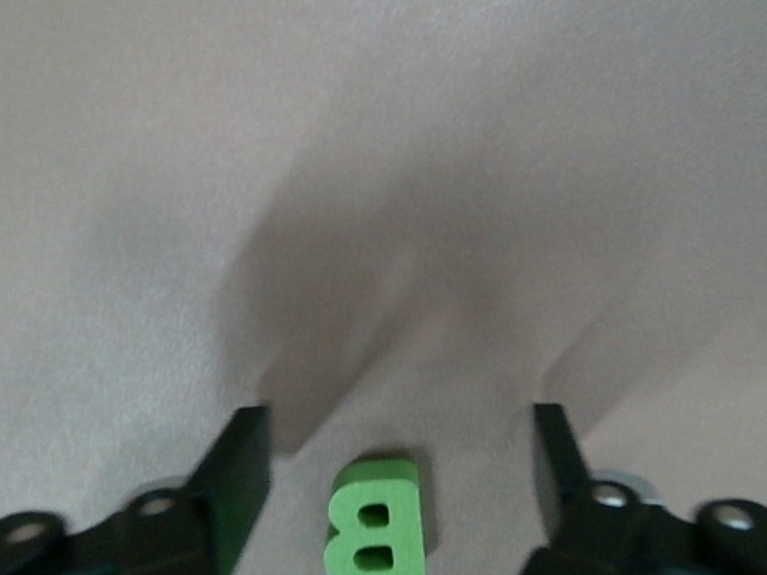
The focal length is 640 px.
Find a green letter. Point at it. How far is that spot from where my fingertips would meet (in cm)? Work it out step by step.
Where the fingertips would meet: at (399, 430), depth ≈ 16.4 cm
Green letter: at (374, 554), depth ≈ 15.9 cm
Forward = object depth - fingertip depth = 15.9 - 16.4 = -0.5 cm
Right of the fingertips ≈ -0.6 cm
Down from the fingertips ≈ 3.0 cm
Total distance = sqrt(forward^2 + right^2 + down^2) = sqrt((-0.5)^2 + (-0.6)^2 + 3.0^2) = 3.1 cm
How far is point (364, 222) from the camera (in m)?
0.149
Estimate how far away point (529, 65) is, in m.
0.144
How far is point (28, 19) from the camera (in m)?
0.141
